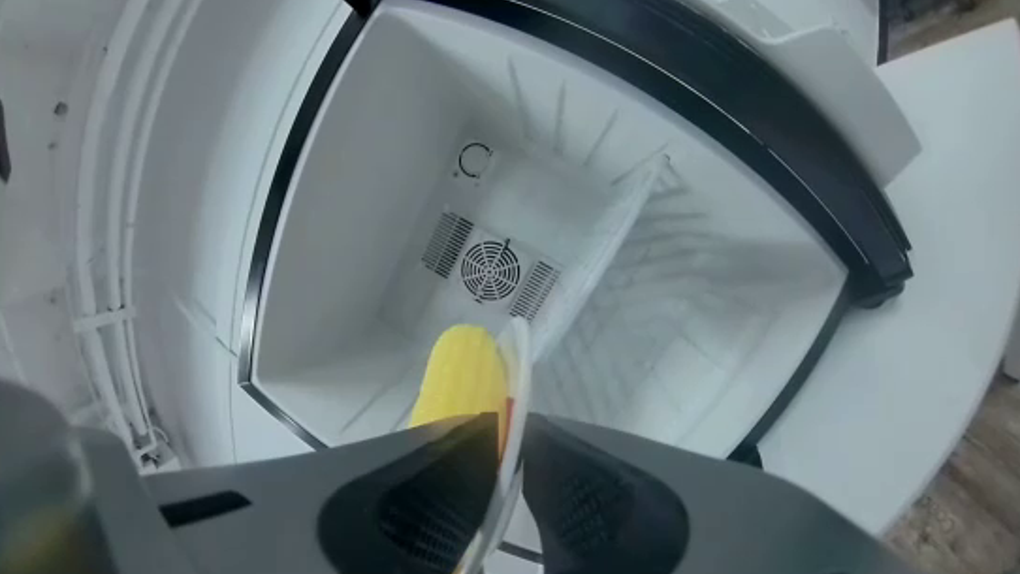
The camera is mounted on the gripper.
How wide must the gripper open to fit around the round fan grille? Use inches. roughly 3.1 in
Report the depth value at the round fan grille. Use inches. roughly 15.3 in
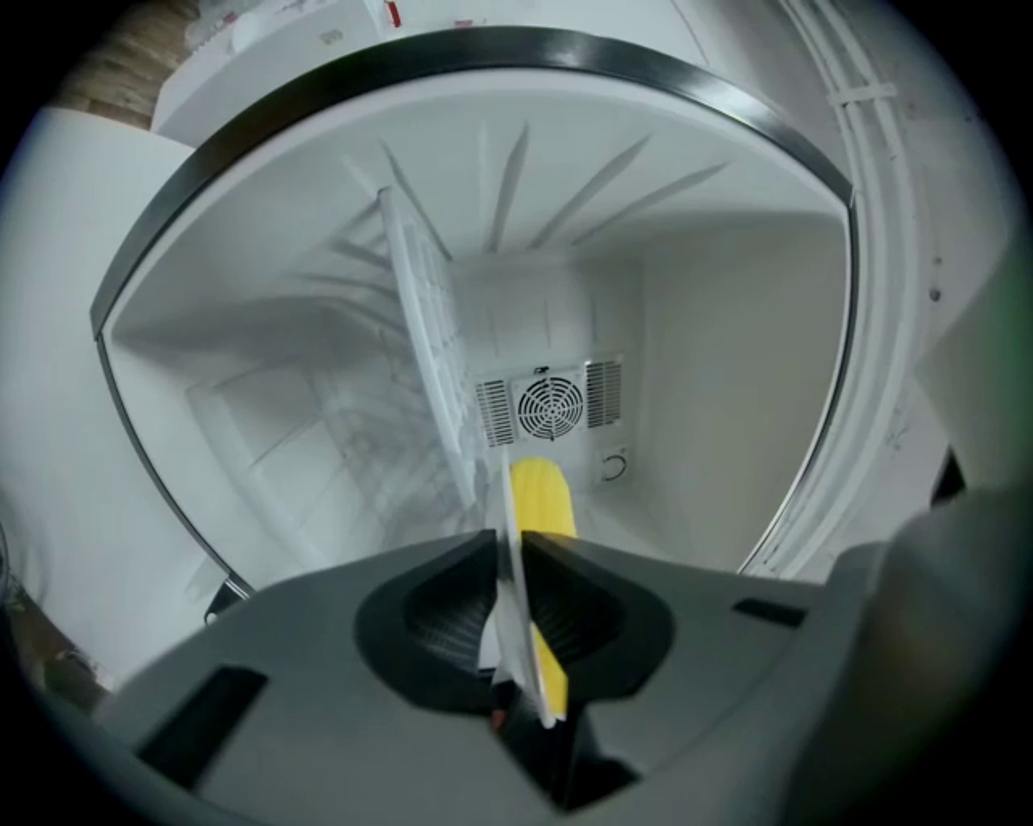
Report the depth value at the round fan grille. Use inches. roughly 11.5 in
